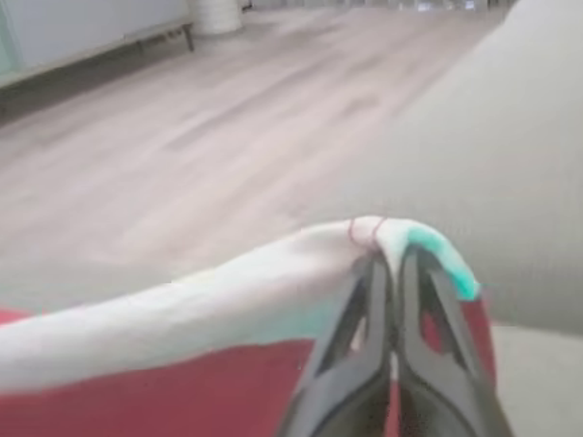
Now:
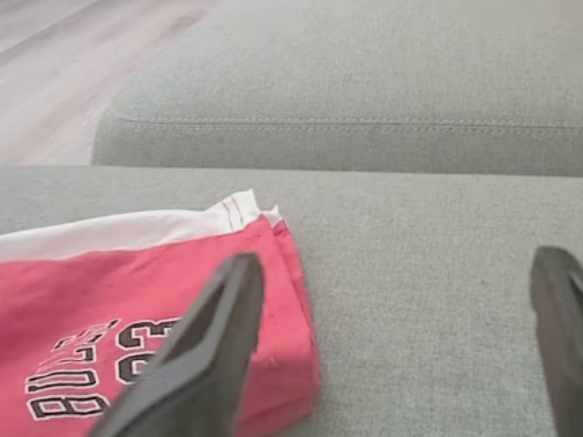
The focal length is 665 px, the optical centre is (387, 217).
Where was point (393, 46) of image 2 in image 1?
[572, 185]
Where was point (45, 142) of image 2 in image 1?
[230, 216]
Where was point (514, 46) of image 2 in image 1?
out of view
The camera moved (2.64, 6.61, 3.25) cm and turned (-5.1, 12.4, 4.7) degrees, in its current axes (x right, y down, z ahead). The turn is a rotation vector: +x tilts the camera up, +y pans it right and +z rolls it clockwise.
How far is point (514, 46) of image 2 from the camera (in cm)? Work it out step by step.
Same point in image 1: out of view, so can't triangulate
Depth by eye ~ 63.1 cm
